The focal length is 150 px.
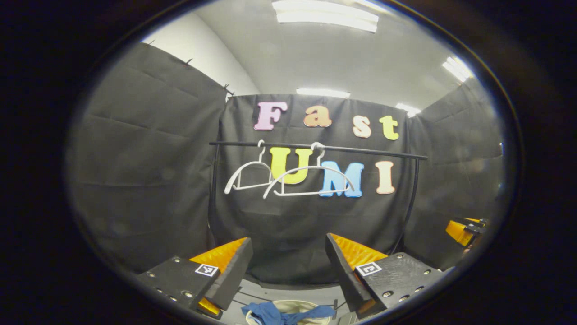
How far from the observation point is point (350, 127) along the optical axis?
3.583 ft

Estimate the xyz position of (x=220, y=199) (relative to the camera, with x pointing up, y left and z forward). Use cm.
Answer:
(-33.0, 56.3, 107.6)

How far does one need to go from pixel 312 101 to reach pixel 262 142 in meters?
0.90

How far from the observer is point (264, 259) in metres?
0.95

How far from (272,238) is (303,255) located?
0.29 meters

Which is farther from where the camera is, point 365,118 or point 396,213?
point 365,118

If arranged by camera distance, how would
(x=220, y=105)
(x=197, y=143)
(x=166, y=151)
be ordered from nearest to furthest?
(x=166, y=151), (x=197, y=143), (x=220, y=105)

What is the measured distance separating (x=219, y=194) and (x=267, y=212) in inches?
17.43

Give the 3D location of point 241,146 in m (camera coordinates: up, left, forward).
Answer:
(0.176, 0.399, 1.188)

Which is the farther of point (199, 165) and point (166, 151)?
point (199, 165)

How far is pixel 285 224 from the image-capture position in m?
0.97

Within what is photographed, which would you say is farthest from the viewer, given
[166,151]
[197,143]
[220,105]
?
[220,105]

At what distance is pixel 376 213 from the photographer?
35.46 inches

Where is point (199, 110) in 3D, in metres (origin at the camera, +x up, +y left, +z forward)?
(0.565, 0.808, 1.059)

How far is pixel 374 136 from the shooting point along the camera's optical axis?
3.429 feet

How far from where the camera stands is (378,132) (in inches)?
41.05

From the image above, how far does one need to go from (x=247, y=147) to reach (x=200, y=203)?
0.68 meters

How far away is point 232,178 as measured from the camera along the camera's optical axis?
1.476 feet

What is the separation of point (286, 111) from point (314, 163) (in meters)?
0.60

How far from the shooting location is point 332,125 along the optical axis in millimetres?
1126

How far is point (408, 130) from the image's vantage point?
0.95 meters

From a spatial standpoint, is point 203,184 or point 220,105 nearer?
point 203,184

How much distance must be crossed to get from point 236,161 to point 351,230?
1.12 metres
